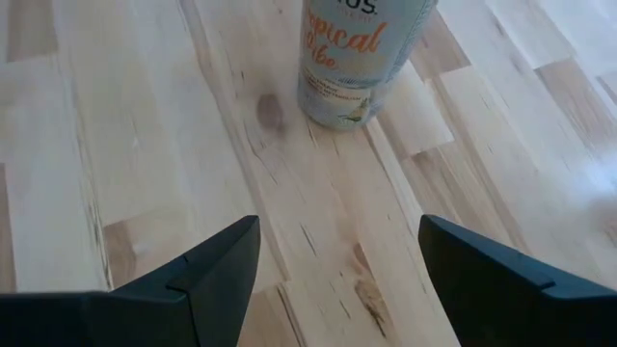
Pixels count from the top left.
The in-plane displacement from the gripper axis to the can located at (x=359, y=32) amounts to 0.8 cm right and 6.5 cm up.
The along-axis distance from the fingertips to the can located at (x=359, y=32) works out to 4.3 cm.
